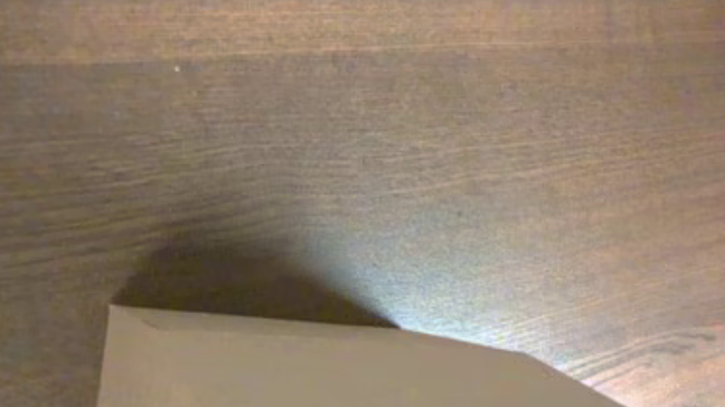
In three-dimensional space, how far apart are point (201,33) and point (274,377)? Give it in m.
0.206 metres
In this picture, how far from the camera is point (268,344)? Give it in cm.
28.2 centimetres
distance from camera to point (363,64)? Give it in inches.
16.1 inches
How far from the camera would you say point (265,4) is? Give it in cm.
37.2 centimetres
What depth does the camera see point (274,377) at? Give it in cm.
23.6 centimetres
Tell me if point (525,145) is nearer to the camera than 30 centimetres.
no
